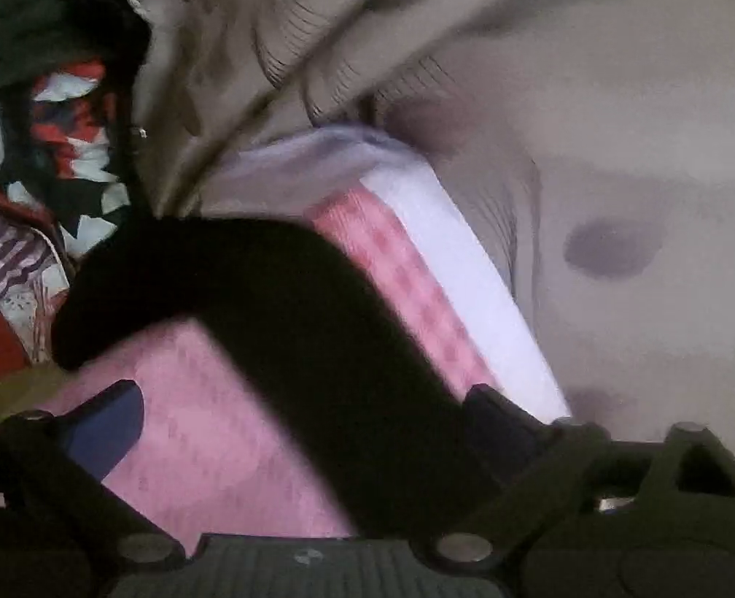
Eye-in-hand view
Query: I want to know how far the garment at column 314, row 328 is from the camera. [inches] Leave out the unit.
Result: 8.4
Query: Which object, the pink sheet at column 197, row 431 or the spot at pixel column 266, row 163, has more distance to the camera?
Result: spot at pixel column 266, row 163
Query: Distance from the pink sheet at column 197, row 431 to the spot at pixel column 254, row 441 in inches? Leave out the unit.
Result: 0.9
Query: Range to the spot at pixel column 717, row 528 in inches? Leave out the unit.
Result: 2.3
